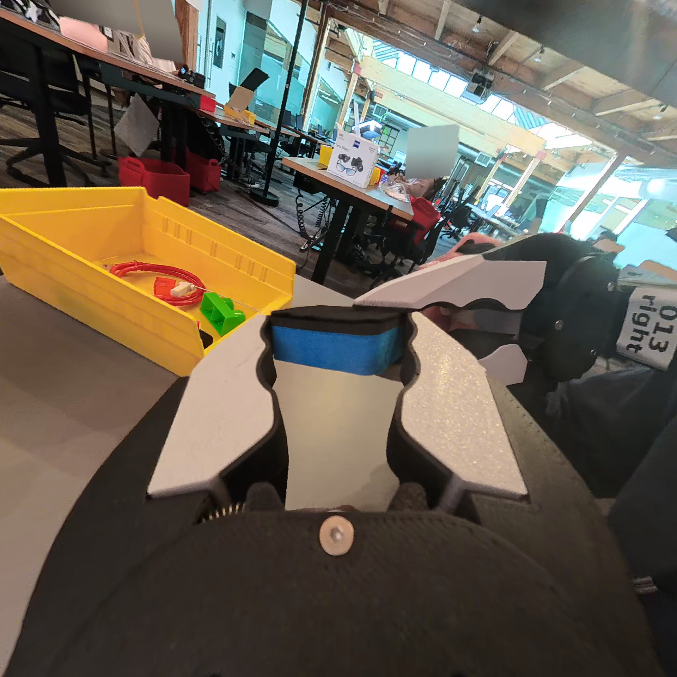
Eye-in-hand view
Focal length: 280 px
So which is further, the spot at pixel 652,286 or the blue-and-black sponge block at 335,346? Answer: The spot at pixel 652,286.
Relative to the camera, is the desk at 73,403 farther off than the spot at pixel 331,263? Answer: Nope.
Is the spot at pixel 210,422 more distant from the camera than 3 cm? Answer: Yep.
